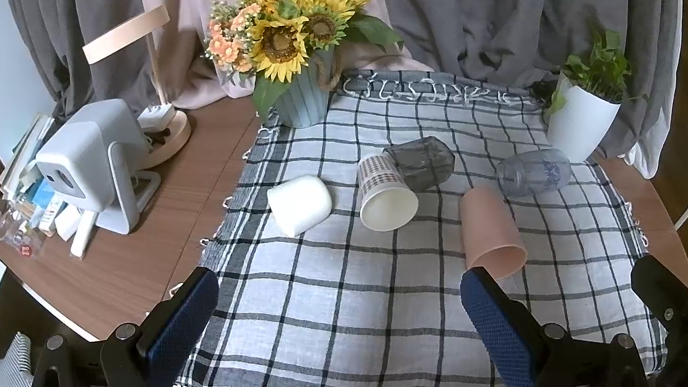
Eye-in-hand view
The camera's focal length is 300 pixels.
If a reach ended at the white cup at (389, 204) instead of the pink cup at (493, 246), which way must the arm go to fix it, left or right?
(A) left
(B) right
Answer:
B
From the camera's view, which of the two is not the rightmost: the pink cup at (493, 246) or the white cup at (389, 204)?
(A) the pink cup
(B) the white cup
Answer:
B
Taking max over x of the image's centre point and the white plant pot at (582, 122), which would be picked, the object or the centre?
(A) the centre
(B) the object
Answer:
B
